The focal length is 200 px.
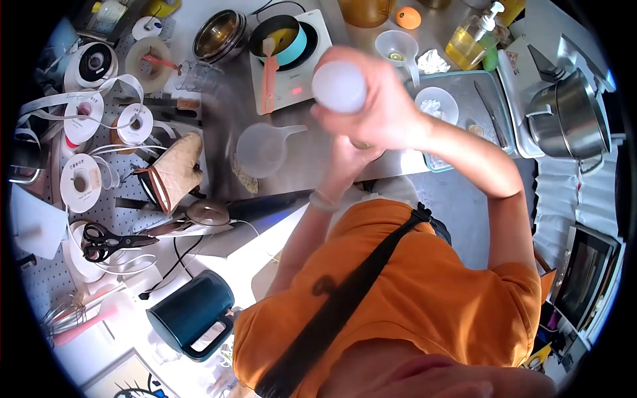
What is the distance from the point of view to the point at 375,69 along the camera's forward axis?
127 mm

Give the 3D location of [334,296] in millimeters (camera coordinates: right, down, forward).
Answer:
(15, 117, 205)

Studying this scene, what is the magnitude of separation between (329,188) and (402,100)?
0.767 feet

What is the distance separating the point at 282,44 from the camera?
0.523 metres

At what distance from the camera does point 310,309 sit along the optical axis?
0.650 feet

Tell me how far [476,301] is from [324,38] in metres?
0.695

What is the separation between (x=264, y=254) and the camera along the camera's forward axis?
63.2 cm

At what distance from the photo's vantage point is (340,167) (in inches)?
13.67

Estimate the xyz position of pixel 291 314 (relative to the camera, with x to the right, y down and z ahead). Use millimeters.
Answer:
(-33, 138, 196)

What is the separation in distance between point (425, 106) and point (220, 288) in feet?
2.496

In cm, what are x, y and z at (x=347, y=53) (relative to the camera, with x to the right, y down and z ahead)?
(1.9, -10.2, 12.6)

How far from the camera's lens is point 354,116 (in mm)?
150

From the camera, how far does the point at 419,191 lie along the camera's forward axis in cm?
127.3

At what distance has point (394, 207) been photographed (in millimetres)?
417

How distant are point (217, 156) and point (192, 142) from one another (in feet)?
0.999

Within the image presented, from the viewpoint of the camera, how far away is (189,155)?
0.460 metres
